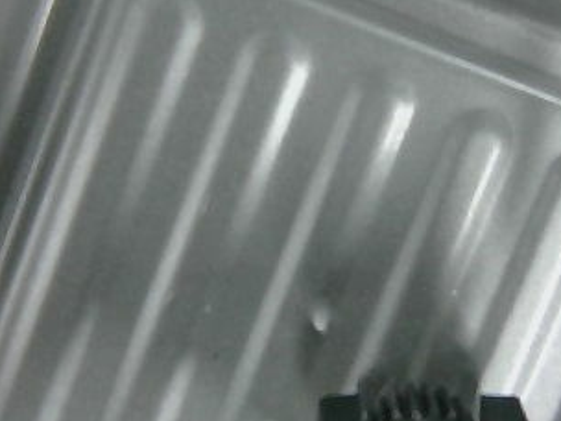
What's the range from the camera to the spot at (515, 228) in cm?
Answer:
About 15.9 cm
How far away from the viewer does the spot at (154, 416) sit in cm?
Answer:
About 16.7 cm
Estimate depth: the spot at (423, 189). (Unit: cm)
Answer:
About 15.8 cm
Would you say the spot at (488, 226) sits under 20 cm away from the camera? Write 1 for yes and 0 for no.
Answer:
1
